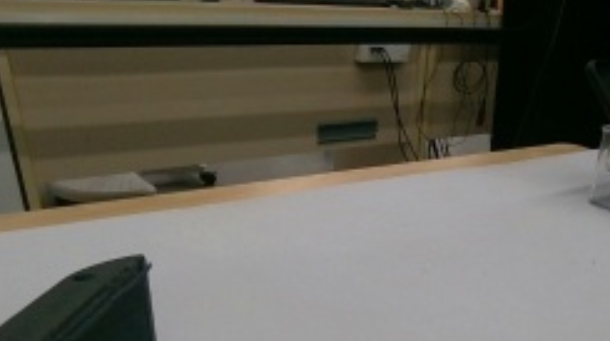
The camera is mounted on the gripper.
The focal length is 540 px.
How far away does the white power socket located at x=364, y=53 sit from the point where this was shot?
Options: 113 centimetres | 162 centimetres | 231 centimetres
162 centimetres

